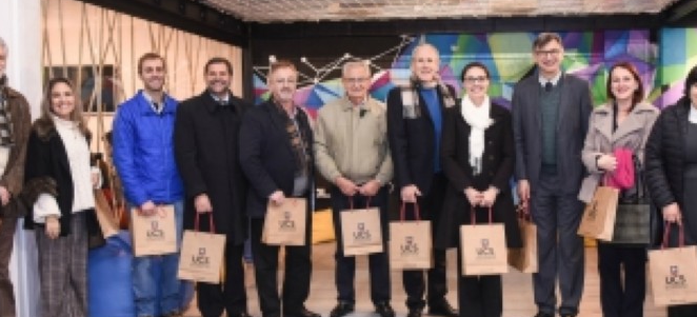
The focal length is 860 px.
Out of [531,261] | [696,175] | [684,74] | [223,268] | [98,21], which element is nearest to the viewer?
[696,175]

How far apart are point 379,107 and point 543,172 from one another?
113 cm

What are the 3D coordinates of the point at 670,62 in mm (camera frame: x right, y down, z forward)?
(3432, -1026, 8877)

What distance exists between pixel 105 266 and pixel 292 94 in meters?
1.54

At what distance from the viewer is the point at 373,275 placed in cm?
529

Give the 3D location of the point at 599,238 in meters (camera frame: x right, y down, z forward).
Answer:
(1.24, 0.40, 4.13)

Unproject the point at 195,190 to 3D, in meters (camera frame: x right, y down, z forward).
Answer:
(-0.86, 0.18, 4.95)

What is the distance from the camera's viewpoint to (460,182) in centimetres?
461

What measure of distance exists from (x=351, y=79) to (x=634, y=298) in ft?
6.62

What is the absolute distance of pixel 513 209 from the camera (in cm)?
465

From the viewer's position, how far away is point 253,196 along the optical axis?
505 cm

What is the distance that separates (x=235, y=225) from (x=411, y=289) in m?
1.09

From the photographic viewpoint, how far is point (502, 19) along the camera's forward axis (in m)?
9.24

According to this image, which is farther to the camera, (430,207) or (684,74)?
(684,74)

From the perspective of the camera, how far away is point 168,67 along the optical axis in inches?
323

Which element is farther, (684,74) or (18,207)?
(684,74)

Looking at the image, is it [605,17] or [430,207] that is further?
[605,17]

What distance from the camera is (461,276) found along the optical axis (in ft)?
15.6

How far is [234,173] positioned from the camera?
4999 millimetres

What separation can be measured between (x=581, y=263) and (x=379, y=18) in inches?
207

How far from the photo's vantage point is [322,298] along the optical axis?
5.96 metres

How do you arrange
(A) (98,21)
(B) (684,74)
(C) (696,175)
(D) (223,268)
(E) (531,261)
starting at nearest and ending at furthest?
(C) (696,175) < (E) (531,261) < (D) (223,268) < (A) (98,21) < (B) (684,74)

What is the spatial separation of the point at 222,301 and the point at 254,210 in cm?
60
